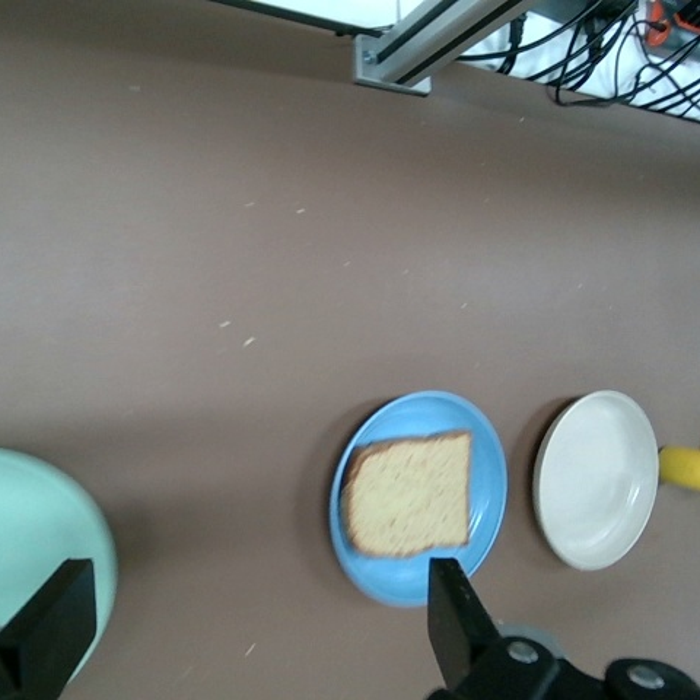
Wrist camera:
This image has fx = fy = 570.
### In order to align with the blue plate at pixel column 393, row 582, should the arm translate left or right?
Right.

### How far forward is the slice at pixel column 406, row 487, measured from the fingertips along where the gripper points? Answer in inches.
13.9 in.

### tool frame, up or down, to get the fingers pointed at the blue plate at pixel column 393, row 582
Down.

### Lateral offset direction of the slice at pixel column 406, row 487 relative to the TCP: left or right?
Right.

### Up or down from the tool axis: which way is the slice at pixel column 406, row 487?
Down.

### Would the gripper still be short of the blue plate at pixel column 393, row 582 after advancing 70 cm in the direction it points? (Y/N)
N.

